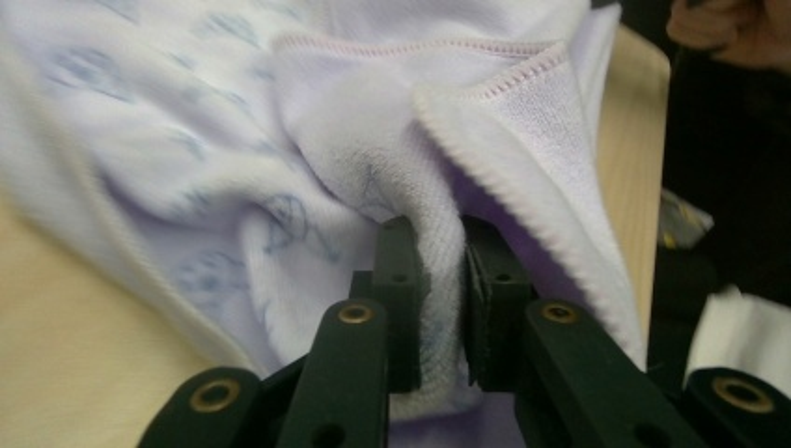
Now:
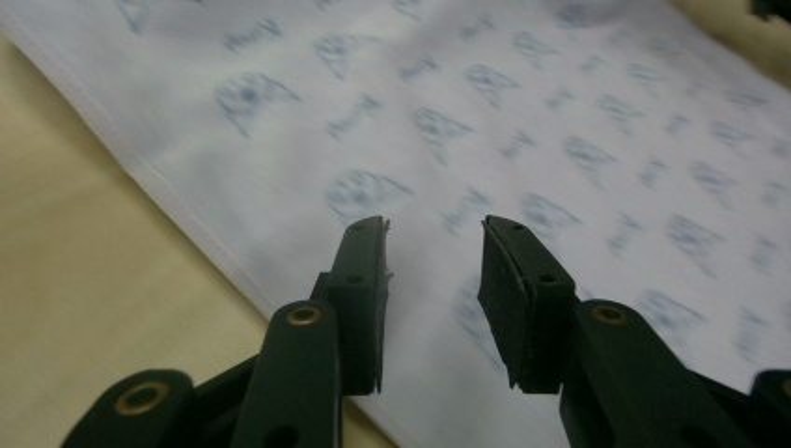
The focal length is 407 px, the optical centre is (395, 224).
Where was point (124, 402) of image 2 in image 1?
on the gripper
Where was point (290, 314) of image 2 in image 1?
on the gripper
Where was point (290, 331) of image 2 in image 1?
on the gripper
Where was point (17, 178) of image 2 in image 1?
out of view
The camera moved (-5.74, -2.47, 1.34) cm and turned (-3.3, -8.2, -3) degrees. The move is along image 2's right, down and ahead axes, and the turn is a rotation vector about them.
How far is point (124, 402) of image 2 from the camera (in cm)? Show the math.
Same point in image 1: it moves with the camera, so can't triangulate
Estimated depth: about 5.3 cm
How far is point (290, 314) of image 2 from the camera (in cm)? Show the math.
Same point in image 1: it moves with the camera, so can't triangulate
Estimated depth: about 6.8 cm
